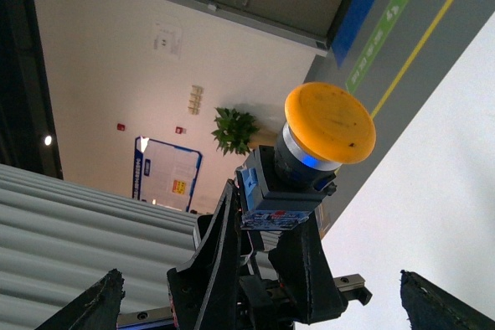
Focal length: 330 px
1. Looking at the image, does the yellow button at x=332, y=126 sit to the right of the end effector? (yes/no)
yes
2. How far is the yellow button at x=332, y=126 from me, looking through this camera? In mm, please. A rough figure will do. Reply in plain English.
The range from the camera to the yellow button at x=332, y=126 is 119 mm.
